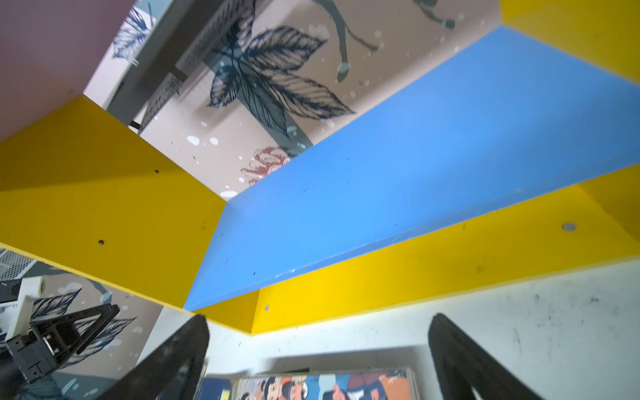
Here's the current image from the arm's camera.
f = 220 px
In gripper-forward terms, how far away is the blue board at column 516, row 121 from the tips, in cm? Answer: 11.6 centimetres.
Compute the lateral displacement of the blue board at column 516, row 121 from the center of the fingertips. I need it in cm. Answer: 15.6 centimetres to the right.
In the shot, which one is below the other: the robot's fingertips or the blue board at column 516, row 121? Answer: The robot's fingertips.
